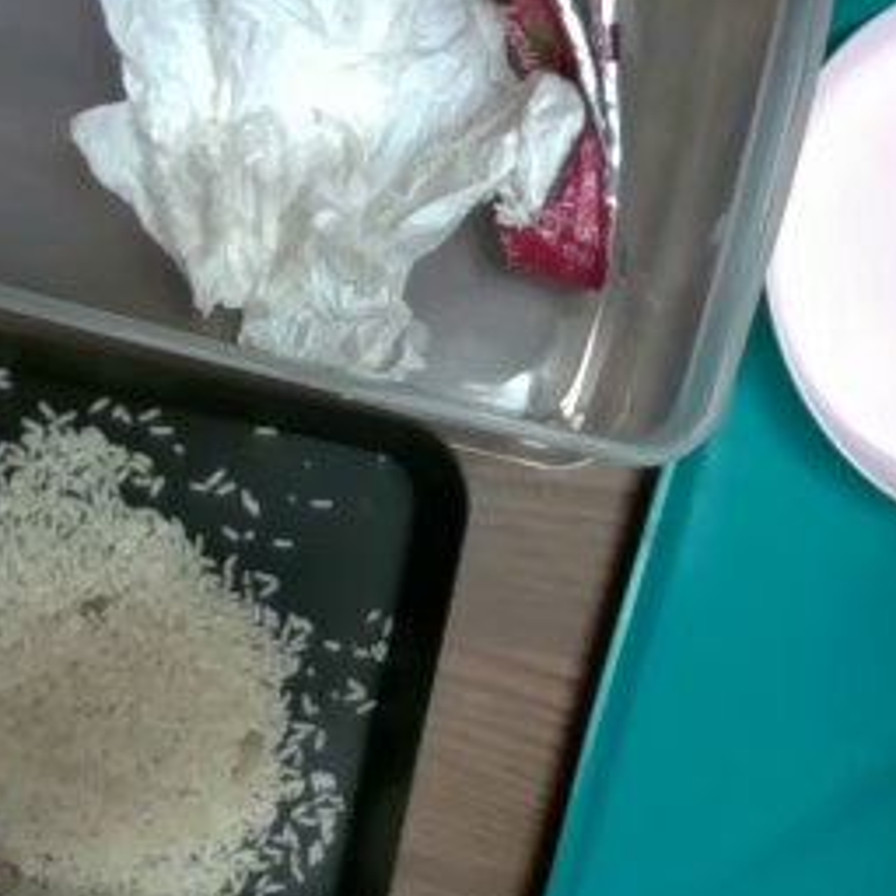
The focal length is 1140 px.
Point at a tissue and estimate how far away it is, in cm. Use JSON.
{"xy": [323, 127], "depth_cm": 32.7}
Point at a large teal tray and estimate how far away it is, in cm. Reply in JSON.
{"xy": [862, 652], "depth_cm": 39.1}
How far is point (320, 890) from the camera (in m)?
0.359
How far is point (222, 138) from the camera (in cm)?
32.1
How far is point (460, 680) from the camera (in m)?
0.369
